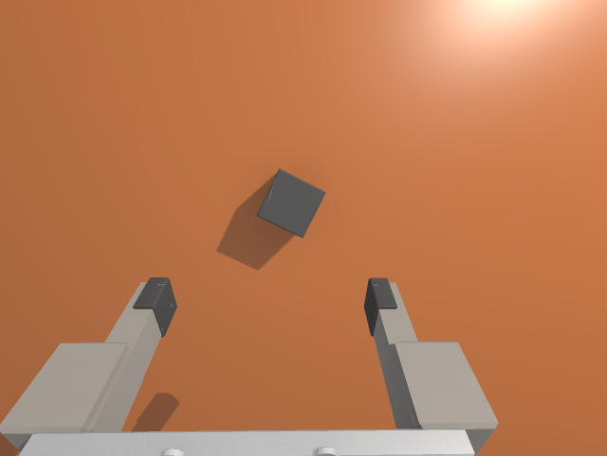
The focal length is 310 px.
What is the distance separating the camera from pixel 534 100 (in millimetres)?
242

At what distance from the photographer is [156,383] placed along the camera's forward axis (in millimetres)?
261

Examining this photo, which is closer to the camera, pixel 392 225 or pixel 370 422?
pixel 392 225

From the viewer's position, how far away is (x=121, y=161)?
23.2 cm

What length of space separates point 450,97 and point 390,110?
0.047m

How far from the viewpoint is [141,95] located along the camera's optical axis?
0.225 meters

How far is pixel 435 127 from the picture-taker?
0.241m

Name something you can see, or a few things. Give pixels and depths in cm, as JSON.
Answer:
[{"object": "block", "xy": [290, 203], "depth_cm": 20.9}]

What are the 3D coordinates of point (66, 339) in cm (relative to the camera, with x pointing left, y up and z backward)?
(18.9, -8.9, -25.0)

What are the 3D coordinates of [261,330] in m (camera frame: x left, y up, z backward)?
(0.035, -0.084, -0.259)

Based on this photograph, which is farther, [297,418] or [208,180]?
[297,418]

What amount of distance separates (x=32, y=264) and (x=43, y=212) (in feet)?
0.138

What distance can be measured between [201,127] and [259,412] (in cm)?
24.0

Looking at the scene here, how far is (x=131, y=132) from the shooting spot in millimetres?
229

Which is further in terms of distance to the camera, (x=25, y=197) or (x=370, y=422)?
(x=370, y=422)

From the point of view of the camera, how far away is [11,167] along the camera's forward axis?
22.8cm

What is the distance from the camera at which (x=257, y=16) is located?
22.2 cm

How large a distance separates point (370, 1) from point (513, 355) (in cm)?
31.2
